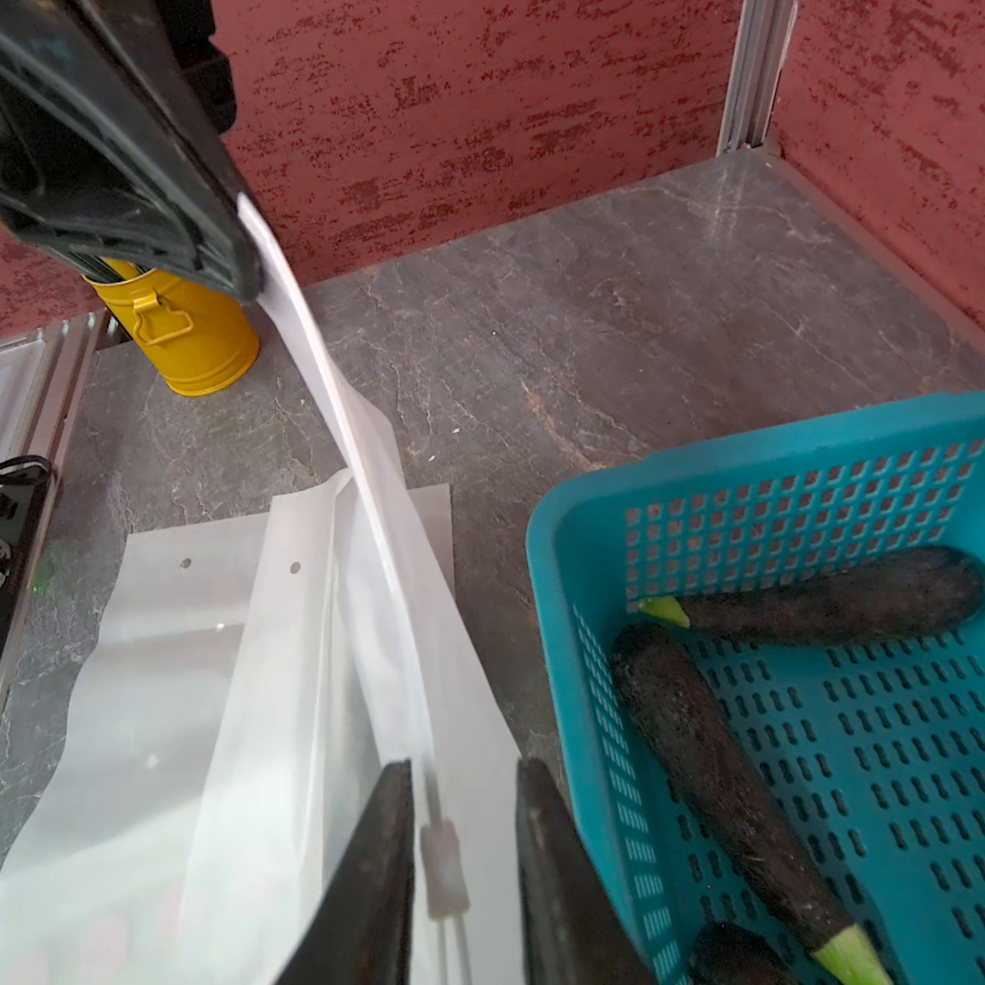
gripper tip distance to the teal basket near column 947, row 757 (millimetres): 291
